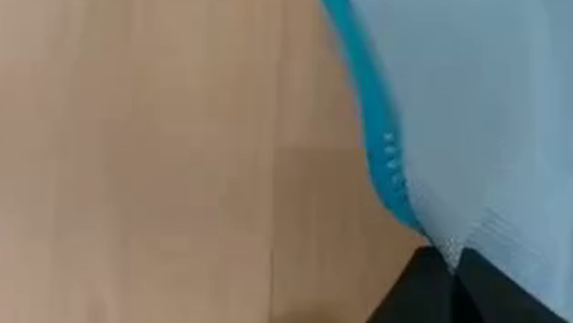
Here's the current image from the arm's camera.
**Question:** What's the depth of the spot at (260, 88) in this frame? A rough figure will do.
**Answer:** 18 centimeters

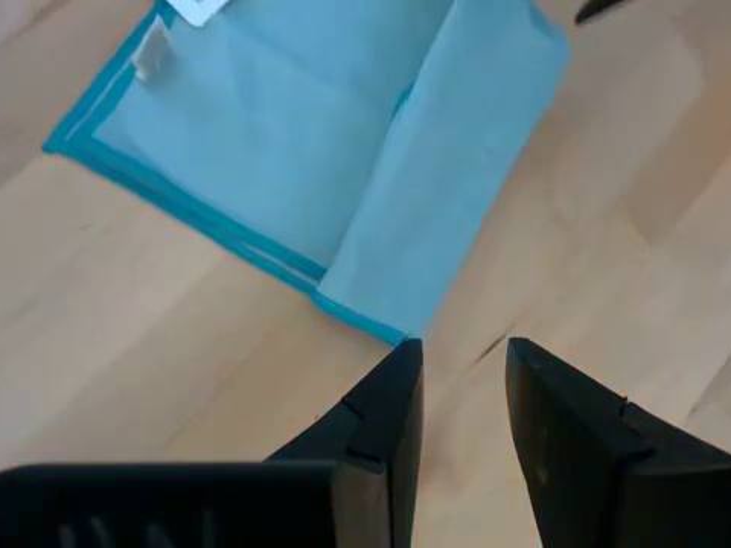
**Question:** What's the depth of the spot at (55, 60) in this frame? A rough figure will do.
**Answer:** 25 centimeters

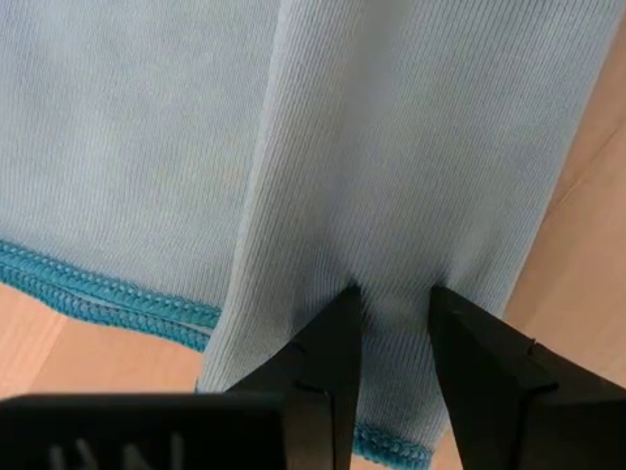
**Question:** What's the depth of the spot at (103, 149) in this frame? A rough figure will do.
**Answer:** 12 centimeters

